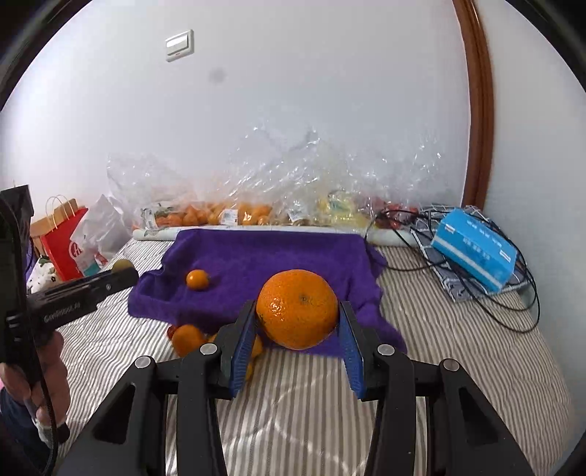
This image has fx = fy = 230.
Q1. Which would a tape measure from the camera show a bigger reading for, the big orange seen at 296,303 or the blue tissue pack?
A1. The blue tissue pack.

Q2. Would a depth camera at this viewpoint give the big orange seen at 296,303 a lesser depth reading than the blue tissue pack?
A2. Yes.

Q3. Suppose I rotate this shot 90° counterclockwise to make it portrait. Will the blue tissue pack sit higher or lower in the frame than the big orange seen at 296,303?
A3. Higher.

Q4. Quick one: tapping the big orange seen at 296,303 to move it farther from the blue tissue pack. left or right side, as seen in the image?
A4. Right.

